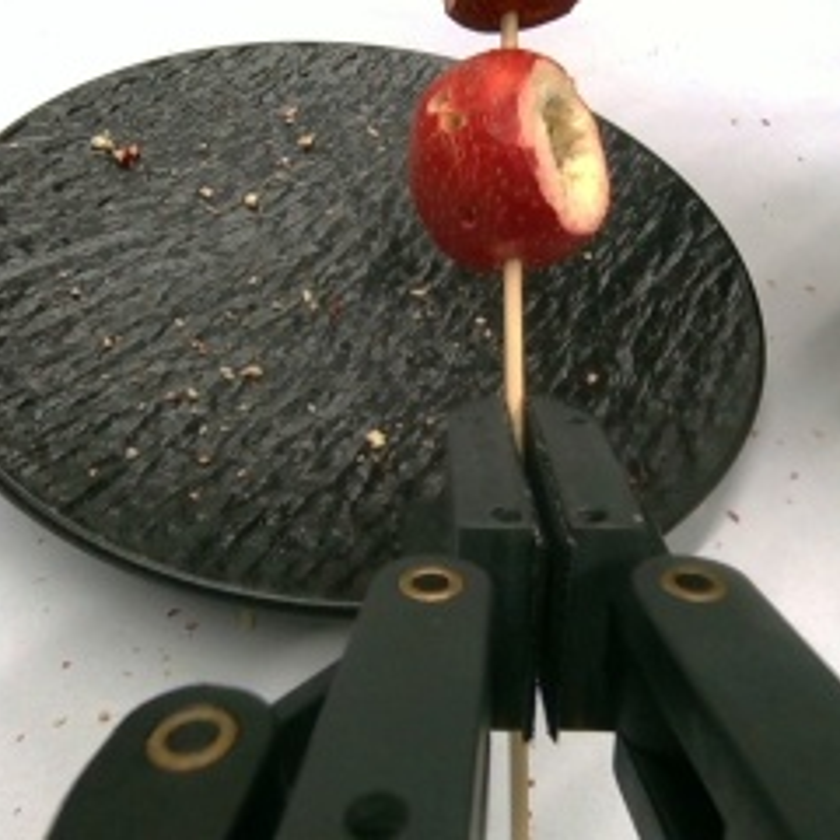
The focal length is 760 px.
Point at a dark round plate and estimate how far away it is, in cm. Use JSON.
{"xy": [183, 330], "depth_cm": 18.3}
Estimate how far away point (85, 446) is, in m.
0.15
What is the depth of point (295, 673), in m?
0.15
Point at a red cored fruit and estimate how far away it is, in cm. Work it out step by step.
Location: (505, 166)
Opposite edges: (509, 50), (509, 257)
Size in the image = 257 - 50 = 207 px
True size ≈ 2.6 cm
Depth = focal length * true size / size in the image = 760 * 2.6 / 207 = 9.5 cm
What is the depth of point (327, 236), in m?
0.22
